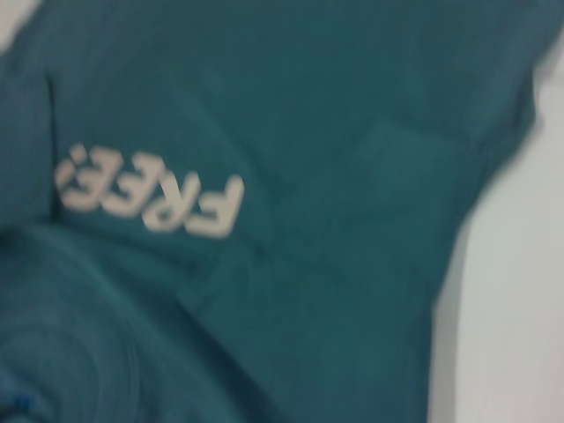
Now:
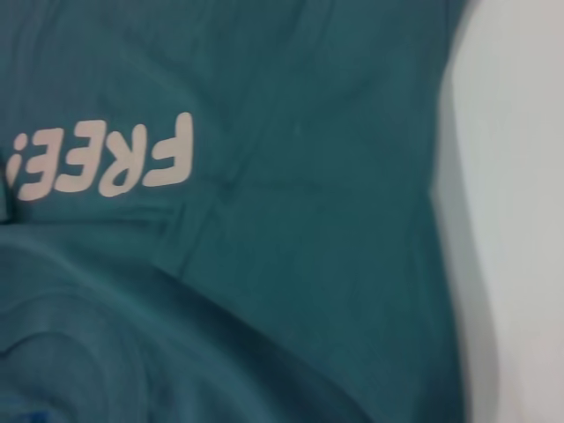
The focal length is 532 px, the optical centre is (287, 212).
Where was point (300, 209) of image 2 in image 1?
[319, 291]
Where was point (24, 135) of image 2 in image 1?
[82, 146]
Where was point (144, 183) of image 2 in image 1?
[187, 228]
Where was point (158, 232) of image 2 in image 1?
[186, 270]
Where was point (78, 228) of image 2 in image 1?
[113, 245]
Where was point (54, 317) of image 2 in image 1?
[66, 316]
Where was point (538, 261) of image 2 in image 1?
[503, 394]
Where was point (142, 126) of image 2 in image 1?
[195, 173]
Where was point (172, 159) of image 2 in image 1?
[217, 214]
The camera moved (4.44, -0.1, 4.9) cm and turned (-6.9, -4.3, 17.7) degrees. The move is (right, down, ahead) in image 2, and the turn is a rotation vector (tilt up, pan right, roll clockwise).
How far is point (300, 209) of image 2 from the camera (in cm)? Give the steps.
Match in image 1: (319, 291)
Lens distortion: small
Without the rotation = (319, 291) rotated by (6.9, 4.3, -17.7) degrees = (371, 208)
Shift in x = 371 - 300 = 71 px
Pixels from centre = 371 - 287 = 84 px
Depth = (focal length * move right - pixels from centre * move ahead) / shift = (532 * 4.44 - 84 * 4.9) / 71 = (2362.08 - 411.6) / 71 = 1950.48 / 71 = 27.5 cm
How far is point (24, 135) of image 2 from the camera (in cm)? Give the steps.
Match in image 1: (82, 146)
Lens distortion: small
Without the rotation = (82, 146) rotated by (6.9, 4.3, -17.7) degrees = (104, 143)
Shift in x = 104 - 24 = 80 px
Pixels from centre = 104 - 287 = -183 px
Depth = (focal length * move right - pixels from centre * move ahead) / shift = (532 * 4.44 - (-183) * 4.9) / 80 = (2362.08 - (-896.7)) / 80 = 3258.78 / 80 = 40.7 cm
